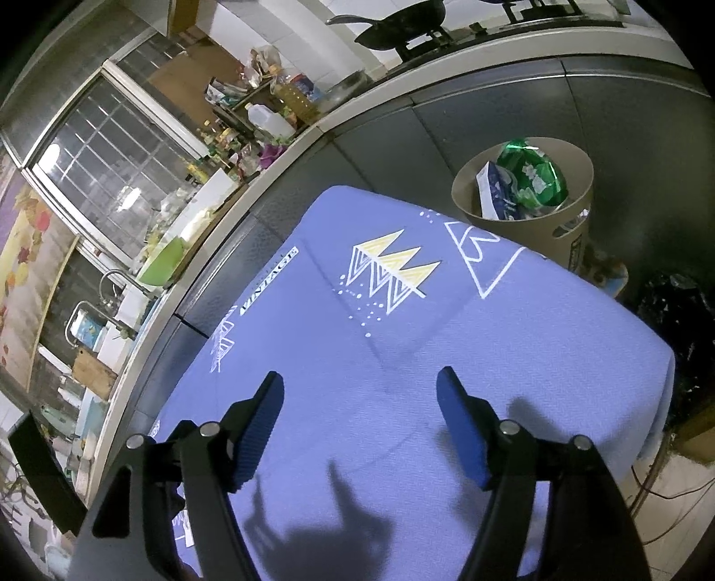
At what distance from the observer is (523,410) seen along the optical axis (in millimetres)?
142

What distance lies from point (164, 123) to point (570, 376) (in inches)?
64.47

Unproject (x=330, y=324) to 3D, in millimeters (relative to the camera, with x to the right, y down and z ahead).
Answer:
(-34, 21, 307)

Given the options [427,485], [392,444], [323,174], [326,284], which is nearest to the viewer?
[427,485]

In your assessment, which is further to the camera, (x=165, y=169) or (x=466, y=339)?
(x=165, y=169)

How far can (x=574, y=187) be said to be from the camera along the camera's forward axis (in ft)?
0.940

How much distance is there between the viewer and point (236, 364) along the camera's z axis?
40.2cm

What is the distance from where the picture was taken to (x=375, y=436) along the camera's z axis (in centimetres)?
19.9

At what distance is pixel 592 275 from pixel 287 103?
3.944 feet

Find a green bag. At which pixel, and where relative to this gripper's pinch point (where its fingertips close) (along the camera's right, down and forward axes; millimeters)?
[532, 179], offset (214, -194, 138)

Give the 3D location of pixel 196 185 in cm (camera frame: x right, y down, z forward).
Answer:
(-78.6, -57.7, 105.3)

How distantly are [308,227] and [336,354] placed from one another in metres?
0.314

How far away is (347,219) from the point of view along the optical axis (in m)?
0.418

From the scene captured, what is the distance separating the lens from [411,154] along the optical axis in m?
0.668

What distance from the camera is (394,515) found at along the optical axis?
0.151 m

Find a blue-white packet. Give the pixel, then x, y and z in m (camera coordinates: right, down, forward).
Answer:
(493, 192), at (0.186, -0.158, 0.329)

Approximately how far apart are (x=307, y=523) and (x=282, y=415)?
123mm

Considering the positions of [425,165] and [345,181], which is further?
[345,181]

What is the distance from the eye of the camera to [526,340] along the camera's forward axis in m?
0.163
